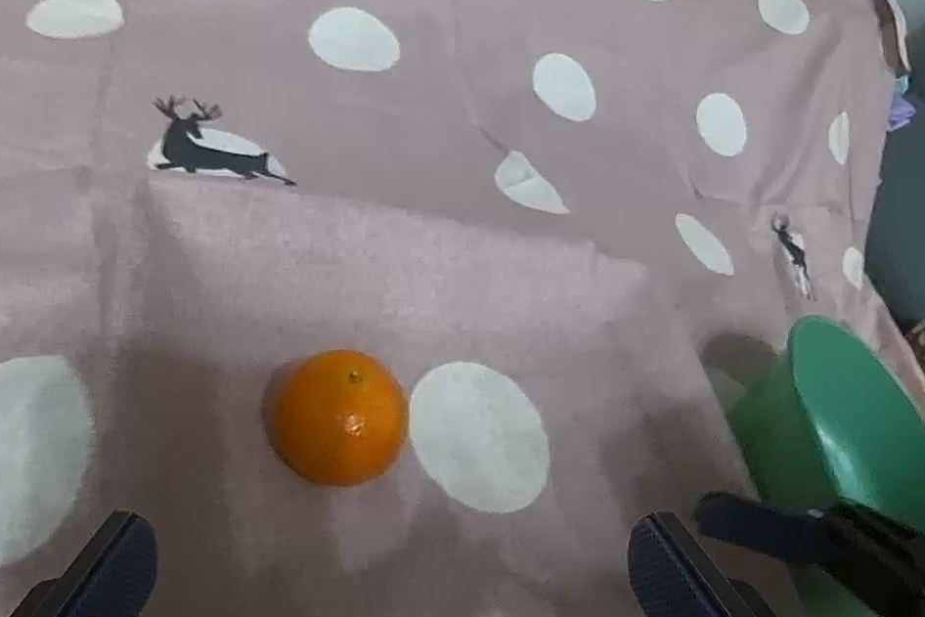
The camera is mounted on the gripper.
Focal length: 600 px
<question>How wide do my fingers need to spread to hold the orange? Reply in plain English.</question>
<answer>Edge to edge, the orange spans 4.3 centimetres.</answer>
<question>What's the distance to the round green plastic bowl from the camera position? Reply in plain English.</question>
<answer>The round green plastic bowl is at a depth of 34.2 centimetres.</answer>
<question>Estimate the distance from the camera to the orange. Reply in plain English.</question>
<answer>The orange sits 18.5 centimetres from the camera.</answer>
